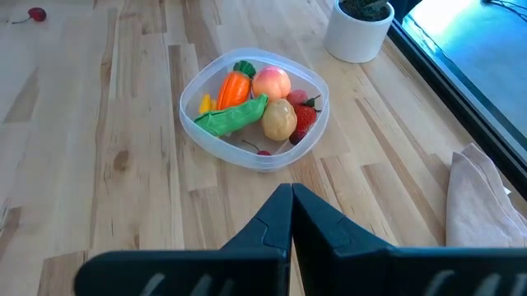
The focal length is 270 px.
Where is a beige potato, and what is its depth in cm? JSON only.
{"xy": [278, 118], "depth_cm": 33.8}
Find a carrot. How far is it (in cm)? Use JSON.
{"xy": [235, 90], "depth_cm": 35.2}
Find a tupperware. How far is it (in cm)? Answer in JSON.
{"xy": [227, 147], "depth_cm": 32.3}
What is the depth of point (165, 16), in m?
0.514
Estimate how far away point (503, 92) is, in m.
1.597
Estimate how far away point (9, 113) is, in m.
0.357
